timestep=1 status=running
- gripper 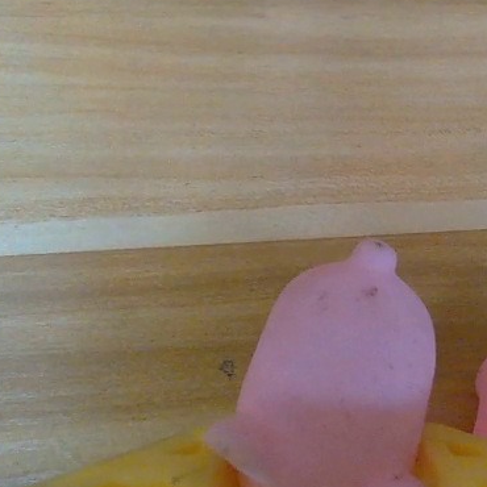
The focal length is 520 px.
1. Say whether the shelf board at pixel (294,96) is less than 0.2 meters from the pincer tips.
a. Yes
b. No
a.
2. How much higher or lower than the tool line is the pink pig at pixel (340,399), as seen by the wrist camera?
0.019 meters up
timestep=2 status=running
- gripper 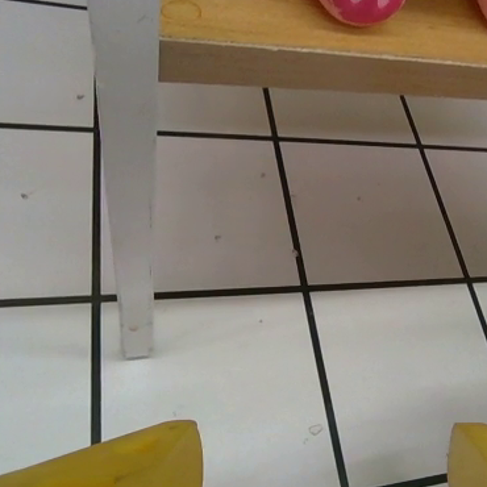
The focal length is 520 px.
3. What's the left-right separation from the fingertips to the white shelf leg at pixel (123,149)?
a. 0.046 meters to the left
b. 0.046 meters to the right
a.
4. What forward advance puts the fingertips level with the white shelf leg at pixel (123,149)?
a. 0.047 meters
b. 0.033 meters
a.
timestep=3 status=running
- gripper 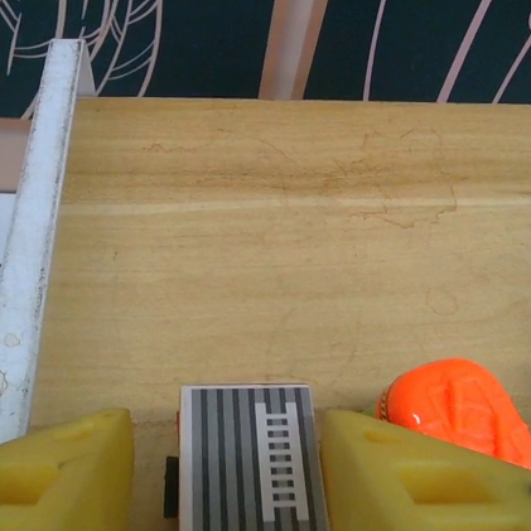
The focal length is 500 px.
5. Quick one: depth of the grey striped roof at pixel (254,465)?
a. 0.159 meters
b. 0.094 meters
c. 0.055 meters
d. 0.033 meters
b.
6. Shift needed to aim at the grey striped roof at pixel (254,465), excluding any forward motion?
0.005 meters to the right, 0.006 meters down
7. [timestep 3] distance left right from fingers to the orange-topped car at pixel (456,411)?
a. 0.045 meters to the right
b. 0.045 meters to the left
a.
